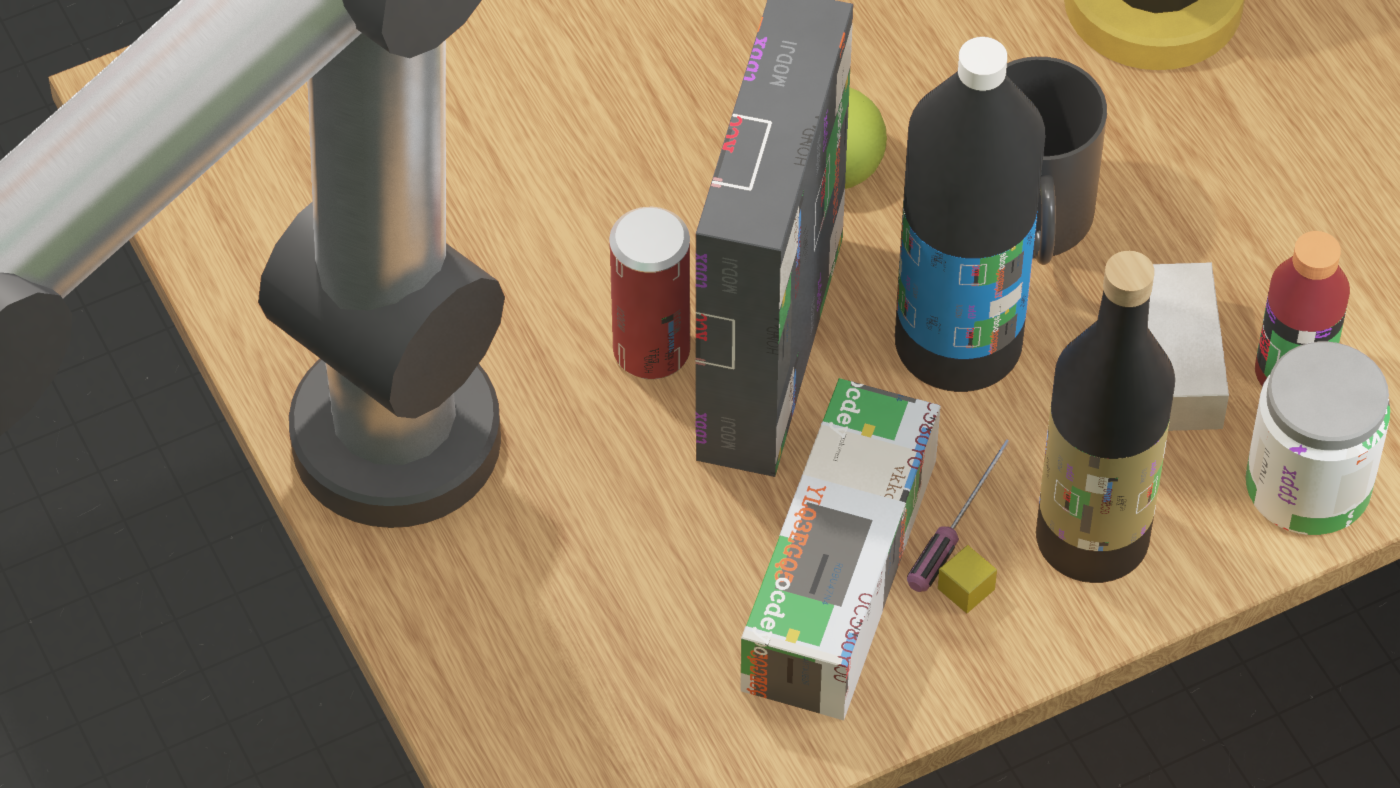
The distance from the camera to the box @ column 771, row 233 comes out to 269 cm.
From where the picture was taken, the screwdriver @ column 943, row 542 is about 285 cm away.
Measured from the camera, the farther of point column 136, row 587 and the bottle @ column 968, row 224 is point column 136, row 587.
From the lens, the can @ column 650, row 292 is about 286 cm away.
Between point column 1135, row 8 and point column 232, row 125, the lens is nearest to point column 232, row 125.
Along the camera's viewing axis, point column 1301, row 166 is 305 cm out.
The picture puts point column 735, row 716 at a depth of 280 cm.
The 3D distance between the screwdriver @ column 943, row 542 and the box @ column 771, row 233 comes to 28 cm.
